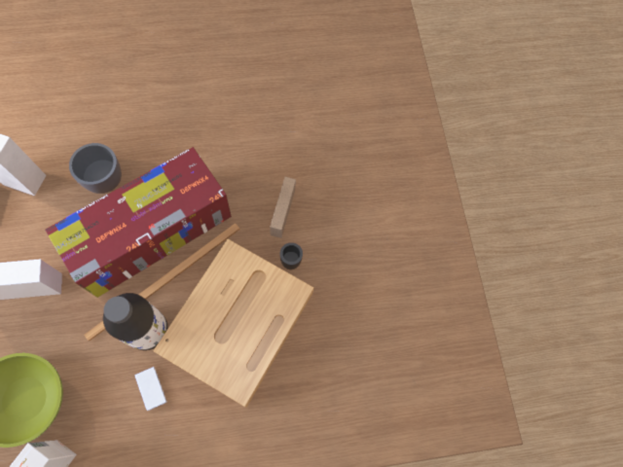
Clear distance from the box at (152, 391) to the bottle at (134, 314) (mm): 26mm
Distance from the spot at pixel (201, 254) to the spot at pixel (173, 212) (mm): 95mm
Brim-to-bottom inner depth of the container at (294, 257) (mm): 30mm
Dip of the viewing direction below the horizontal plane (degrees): 70°
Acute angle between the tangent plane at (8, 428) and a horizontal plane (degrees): 27°
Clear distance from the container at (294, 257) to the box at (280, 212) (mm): 22mm
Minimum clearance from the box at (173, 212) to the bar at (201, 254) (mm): 14mm
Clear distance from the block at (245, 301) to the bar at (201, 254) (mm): 14mm
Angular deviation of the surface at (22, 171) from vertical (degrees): 0°
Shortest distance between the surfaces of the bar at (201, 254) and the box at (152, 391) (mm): 82mm
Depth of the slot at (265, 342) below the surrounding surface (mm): 9mm
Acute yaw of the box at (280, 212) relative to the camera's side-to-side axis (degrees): 76°
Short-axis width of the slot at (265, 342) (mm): 15mm
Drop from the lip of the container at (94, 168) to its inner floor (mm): 42mm
